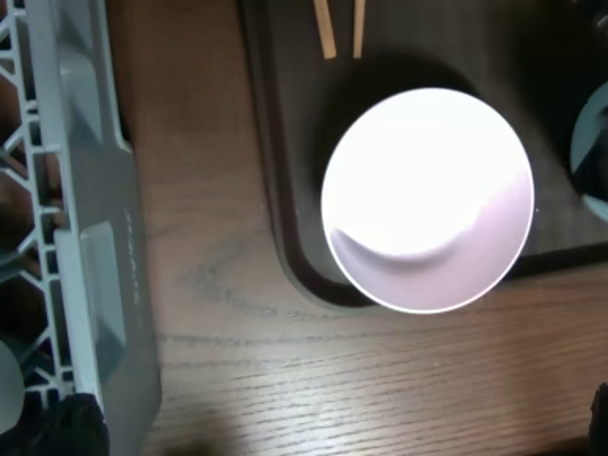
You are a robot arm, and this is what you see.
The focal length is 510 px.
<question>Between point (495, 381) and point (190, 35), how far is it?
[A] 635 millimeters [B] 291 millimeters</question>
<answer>B</answer>
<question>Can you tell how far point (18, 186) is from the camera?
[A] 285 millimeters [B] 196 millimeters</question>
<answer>A</answer>
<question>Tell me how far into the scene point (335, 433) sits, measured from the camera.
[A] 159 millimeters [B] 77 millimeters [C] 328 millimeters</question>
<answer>C</answer>
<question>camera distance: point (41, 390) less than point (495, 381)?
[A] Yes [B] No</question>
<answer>A</answer>
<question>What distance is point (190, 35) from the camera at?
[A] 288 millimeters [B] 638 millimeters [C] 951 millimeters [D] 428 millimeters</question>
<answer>A</answer>
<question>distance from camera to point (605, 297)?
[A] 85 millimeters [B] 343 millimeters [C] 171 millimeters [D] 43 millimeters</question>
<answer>B</answer>
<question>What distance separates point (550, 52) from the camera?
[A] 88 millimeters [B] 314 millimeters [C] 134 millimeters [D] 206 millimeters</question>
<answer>B</answer>
